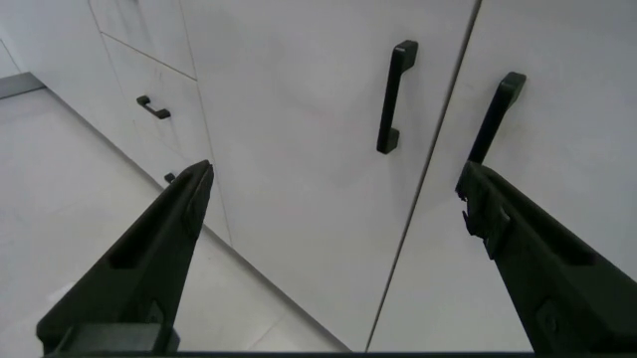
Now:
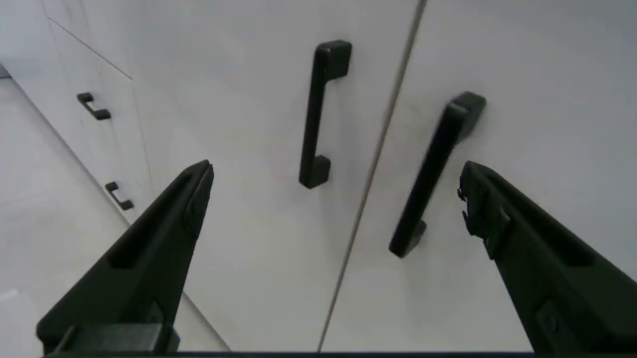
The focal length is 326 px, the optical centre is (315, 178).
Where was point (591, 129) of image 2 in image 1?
[602, 91]
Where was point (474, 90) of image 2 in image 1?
[518, 71]
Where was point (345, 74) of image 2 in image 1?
[412, 66]
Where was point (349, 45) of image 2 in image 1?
[416, 43]
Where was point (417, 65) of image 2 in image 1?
[472, 55]
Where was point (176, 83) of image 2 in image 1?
[247, 81]
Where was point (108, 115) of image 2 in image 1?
[169, 114]
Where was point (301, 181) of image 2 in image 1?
[378, 148]
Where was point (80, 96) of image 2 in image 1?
[139, 99]
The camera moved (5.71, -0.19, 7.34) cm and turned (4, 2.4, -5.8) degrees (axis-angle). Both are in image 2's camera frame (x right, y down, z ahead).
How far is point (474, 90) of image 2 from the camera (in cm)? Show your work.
Same point in image 1: (518, 71)
Lens distortion: small
Corrected for the turn = (518, 71) rotated by (-4, -2.4, 5.8) degrees = (504, 117)
Shift in x = 504 - 474 = 30 px
Pixels from centre = 504 - 315 = 189 px
Depth = (focal length × move right - pixels from centre × move ahead) / shift = (326 × 5.71 - 189 × 7.34) / 30 = (1861.46 - 1387.26) / 30 = 474.2 / 30 = 15.8 cm
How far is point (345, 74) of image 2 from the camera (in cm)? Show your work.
Same point in image 1: (412, 66)
Lens distortion: small
Corrected for the turn = (412, 66) rotated by (-4, -2.4, 5.8) degrees = (405, 101)
Shift in x = 405 - 345 = 60 px
Pixels from centre = 405 - 315 = 90 px
Depth = (focal length × move right - pixels from centre × move ahead) / shift = (326 × 5.71 - 90 × 7.34) / 60 = (1861.46 - 660.6) / 60 = 1200.86 / 60 = 20.0 cm
